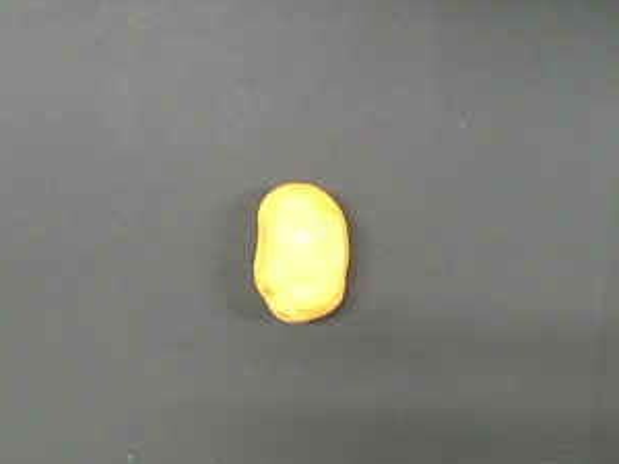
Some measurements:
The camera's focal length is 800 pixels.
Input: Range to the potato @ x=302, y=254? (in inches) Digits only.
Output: 21
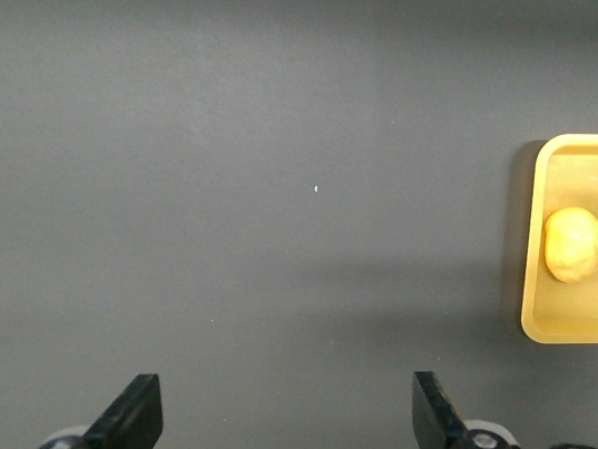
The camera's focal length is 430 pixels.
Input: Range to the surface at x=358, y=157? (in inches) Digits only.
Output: 21
